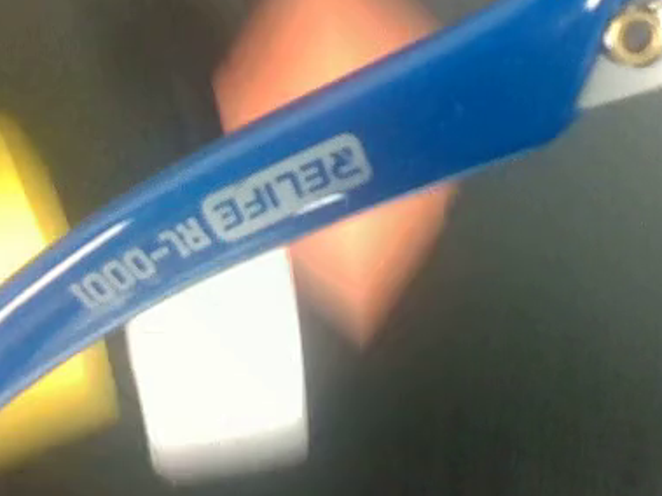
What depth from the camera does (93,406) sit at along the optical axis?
0.240m

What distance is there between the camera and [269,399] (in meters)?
0.250

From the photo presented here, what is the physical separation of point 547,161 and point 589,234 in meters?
0.022

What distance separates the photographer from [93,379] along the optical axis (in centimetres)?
23.7

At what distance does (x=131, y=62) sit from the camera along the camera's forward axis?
0.268 meters

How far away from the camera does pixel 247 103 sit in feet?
0.878

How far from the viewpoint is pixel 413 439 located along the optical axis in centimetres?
25.0

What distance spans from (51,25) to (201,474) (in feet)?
0.386

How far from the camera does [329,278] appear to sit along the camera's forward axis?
0.258 meters

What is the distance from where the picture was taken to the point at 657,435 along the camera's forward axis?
25.6 cm

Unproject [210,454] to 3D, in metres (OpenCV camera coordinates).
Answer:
(-0.028, 0.048, 0.246)

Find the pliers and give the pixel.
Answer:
(381, 154)

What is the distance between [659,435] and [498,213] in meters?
0.068

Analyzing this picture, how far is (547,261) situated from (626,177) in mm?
32

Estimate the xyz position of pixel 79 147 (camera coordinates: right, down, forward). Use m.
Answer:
(-0.061, -0.024, 0.262)
